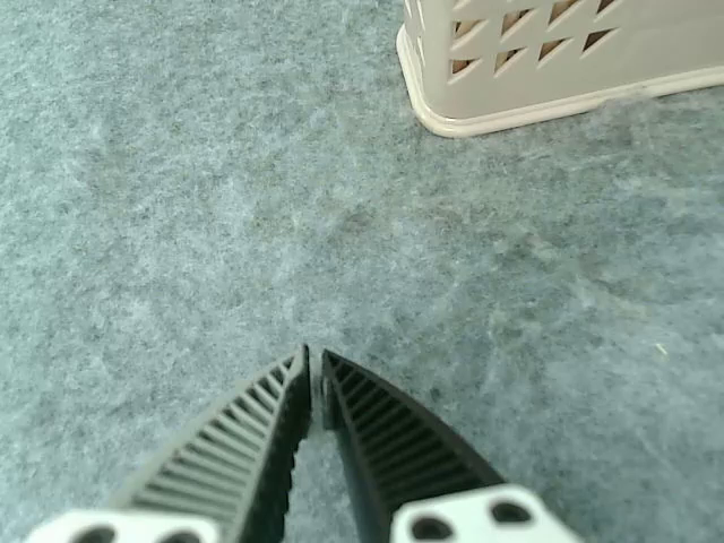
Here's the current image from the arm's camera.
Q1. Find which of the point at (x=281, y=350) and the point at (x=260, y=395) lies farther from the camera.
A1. The point at (x=281, y=350).

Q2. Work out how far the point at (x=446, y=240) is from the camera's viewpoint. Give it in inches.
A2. 6.5 inches.

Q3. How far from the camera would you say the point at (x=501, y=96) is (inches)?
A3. 6.7 inches.

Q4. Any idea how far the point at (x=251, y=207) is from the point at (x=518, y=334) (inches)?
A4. 3.8 inches.

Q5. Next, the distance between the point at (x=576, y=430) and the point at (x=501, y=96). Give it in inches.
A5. 4.2 inches.

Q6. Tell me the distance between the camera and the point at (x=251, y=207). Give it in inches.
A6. 7.0 inches.

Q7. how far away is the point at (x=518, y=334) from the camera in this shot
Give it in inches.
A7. 6.0 inches.

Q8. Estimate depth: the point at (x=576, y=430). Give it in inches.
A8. 5.6 inches.

